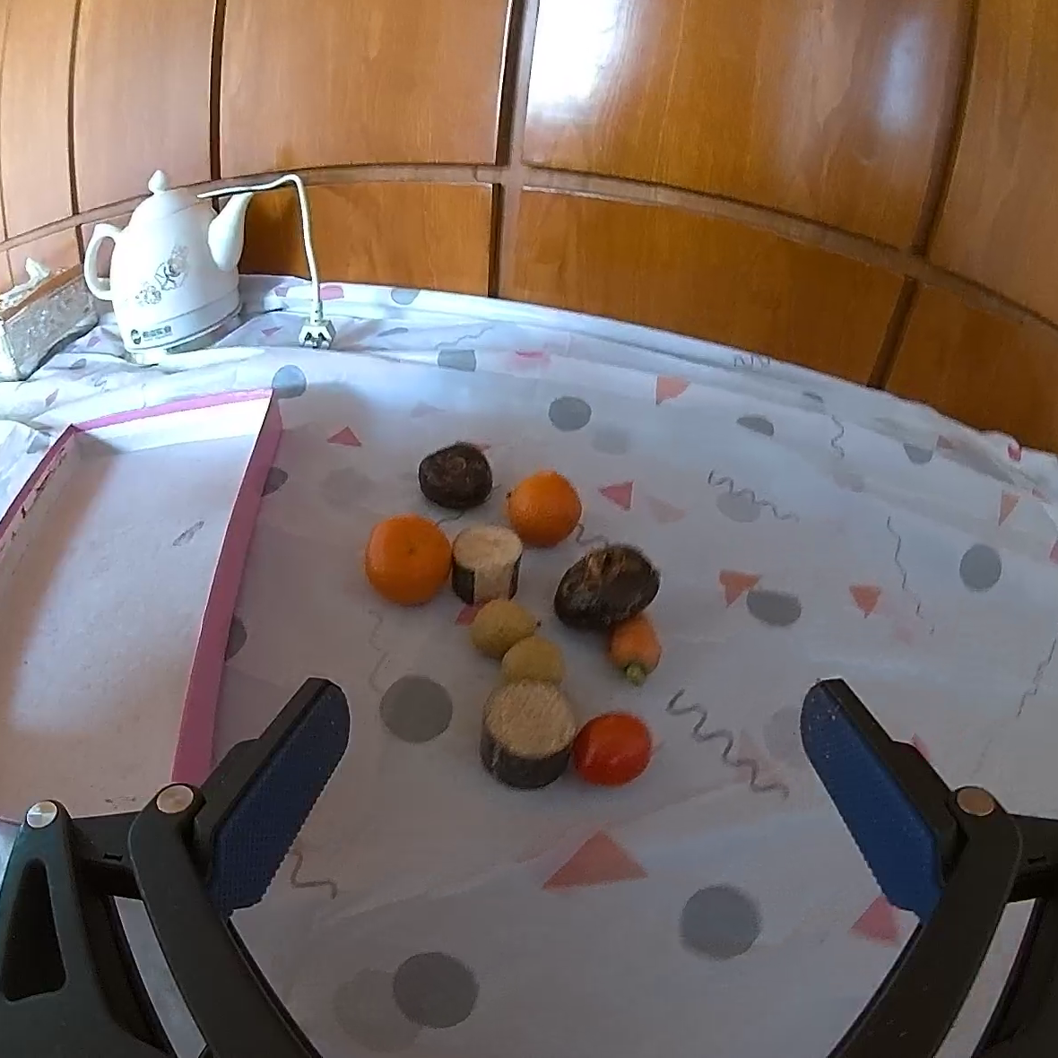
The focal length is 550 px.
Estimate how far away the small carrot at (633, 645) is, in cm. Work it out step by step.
Physical size ~ 2.6 cm
Opposite edges: (622, 622), (648, 674)
Size in pixels = sqrt((648 - 622)**2 + (674 - 622)**2) = 58 px
Depth = focal length * physical size / size in pixels = 550 * 2.6 / 58 = 24.7 cm
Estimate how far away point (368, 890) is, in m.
0.146
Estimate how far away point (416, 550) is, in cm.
23.8
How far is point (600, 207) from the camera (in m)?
0.434
